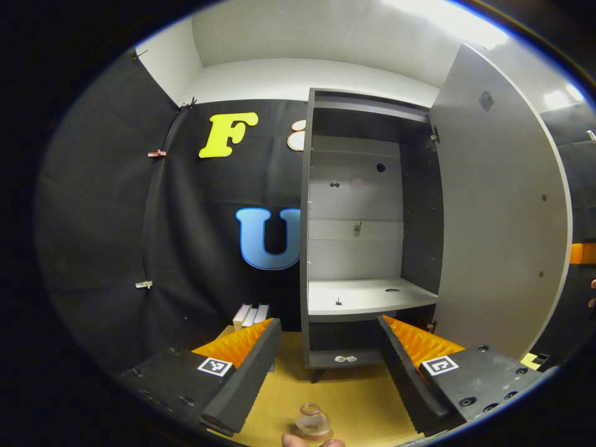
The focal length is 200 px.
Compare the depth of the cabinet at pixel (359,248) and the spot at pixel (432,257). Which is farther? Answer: cabinet at pixel (359,248)
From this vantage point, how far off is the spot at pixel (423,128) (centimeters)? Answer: 47.9
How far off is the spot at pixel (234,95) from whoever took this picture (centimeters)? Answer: 93.3
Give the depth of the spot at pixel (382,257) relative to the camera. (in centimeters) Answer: 67.7
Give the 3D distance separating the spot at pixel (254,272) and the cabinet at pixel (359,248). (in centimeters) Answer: 48.3
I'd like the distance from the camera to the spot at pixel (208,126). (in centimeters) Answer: 88.8
